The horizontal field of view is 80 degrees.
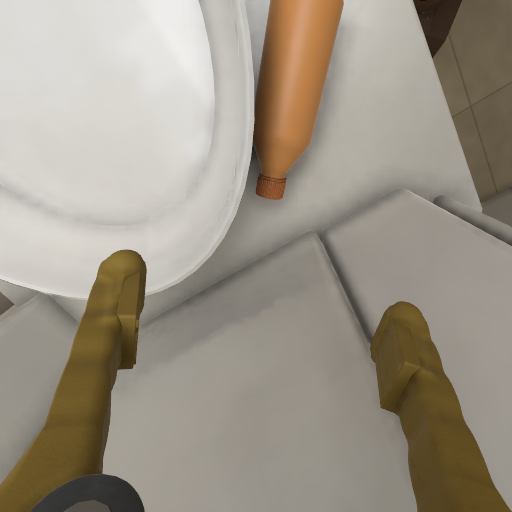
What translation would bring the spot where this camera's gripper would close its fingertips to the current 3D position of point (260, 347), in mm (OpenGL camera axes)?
(1, -68, -162)

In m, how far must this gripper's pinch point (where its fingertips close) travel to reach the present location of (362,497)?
0.11

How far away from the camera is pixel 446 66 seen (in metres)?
1.11

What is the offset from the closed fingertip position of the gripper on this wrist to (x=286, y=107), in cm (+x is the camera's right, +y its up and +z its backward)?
(2.8, 17.6, -18.6)

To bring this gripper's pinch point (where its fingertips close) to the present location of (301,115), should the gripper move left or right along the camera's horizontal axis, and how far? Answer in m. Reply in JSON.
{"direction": "right", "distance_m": 0.045}

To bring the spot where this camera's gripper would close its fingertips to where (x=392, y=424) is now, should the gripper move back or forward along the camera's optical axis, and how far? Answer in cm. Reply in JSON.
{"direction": "forward", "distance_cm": 4.1}

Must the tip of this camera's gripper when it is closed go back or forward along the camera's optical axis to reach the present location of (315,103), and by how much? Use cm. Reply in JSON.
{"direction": "forward", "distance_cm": 19.6}

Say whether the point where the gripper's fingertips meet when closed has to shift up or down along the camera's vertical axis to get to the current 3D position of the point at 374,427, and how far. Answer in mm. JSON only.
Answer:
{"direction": "down", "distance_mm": 78}

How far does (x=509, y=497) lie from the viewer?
0.13m

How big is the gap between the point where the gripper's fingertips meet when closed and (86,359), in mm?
74

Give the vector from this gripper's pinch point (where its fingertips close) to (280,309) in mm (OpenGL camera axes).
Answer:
(23, -37, -196)

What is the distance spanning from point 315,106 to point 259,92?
0.06 meters

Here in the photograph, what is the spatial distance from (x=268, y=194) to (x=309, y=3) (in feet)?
0.61

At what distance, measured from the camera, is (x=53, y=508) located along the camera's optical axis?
0.05 meters

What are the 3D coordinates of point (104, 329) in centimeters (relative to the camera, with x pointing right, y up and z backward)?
(-4.2, -2.1, -8.5)

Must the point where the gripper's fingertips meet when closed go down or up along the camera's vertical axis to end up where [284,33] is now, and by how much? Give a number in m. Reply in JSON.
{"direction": "up", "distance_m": 0.236}

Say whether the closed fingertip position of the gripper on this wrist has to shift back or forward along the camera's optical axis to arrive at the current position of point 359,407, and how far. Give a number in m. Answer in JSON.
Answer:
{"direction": "forward", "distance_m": 0.057}

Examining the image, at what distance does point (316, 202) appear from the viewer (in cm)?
43.8

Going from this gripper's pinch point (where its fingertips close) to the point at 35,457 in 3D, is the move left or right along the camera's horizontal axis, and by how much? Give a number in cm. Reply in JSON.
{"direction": "left", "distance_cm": 4.2}

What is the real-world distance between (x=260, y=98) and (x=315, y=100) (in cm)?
5.9
